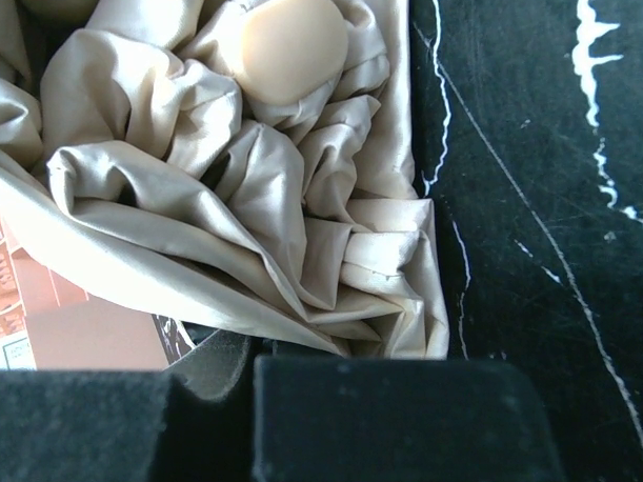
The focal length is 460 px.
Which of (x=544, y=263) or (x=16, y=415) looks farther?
(x=544, y=263)

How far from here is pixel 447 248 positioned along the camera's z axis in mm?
94

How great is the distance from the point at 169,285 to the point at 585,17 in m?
0.078

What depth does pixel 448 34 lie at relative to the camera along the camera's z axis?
0.083 metres

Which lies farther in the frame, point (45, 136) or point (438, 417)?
point (45, 136)

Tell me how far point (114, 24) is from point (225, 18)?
2.1 cm

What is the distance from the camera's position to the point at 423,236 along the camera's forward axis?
9.3cm

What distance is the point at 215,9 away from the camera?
8.6 cm

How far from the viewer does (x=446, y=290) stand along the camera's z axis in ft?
0.320

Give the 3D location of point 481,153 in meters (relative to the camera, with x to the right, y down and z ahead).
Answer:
(0.028, -0.016, 0.083)

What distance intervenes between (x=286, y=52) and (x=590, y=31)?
46mm

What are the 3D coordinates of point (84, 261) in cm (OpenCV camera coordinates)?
(-4.6, 0.4, 8.6)

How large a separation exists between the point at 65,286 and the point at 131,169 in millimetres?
336

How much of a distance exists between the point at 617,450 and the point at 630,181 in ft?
0.143

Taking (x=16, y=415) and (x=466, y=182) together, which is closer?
(x=16, y=415)

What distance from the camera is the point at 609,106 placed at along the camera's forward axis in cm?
6.5

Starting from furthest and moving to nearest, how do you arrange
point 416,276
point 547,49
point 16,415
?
1. point 416,276
2. point 547,49
3. point 16,415

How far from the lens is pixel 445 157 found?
89 millimetres

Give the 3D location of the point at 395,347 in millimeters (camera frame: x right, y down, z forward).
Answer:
(16, 23, 98)

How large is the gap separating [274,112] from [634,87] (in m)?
0.055

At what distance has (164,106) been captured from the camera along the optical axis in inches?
3.21

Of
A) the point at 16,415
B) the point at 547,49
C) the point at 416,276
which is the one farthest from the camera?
the point at 416,276

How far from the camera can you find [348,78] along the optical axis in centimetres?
8.9
